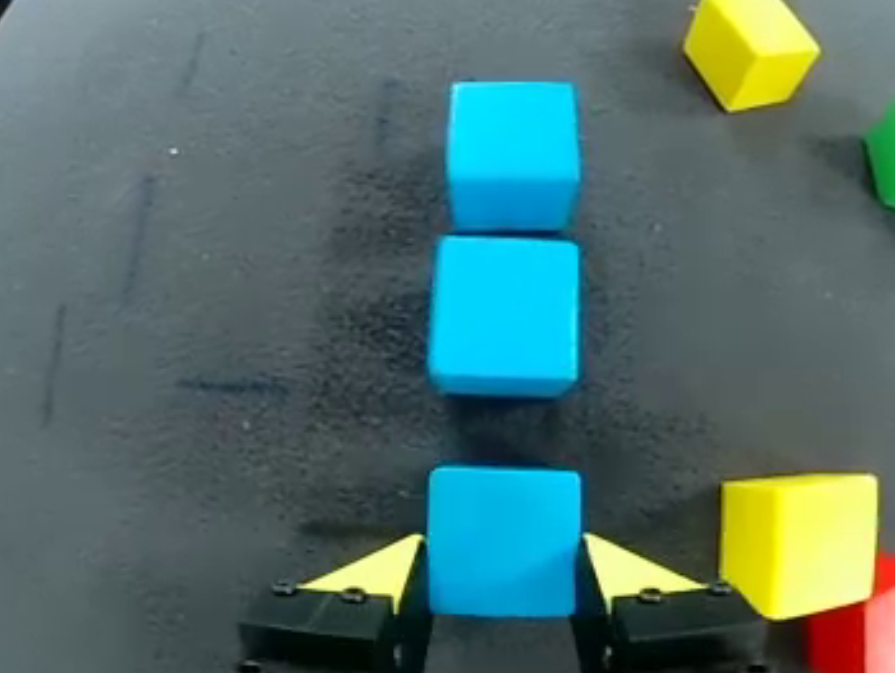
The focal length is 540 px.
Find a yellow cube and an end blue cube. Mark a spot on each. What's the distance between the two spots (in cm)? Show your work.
Yellow cube: at (801, 538), depth ≈ 10.0 cm
End blue cube: at (502, 533), depth ≈ 10.1 cm
Offset in the image plane ≈ 6.6 cm
Depth offset = 10.1 - 10.0 = 0.1 cm
Straight-line distance = sqrt(offset in the image plane^2 + depth offset^2) = sqrt(6.6^2 + 0.1^2) = 6.6 cm
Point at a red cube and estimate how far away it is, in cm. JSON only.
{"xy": [878, 625], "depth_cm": 9.4}
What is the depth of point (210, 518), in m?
0.13
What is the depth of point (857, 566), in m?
0.10
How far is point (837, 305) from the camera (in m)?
0.14
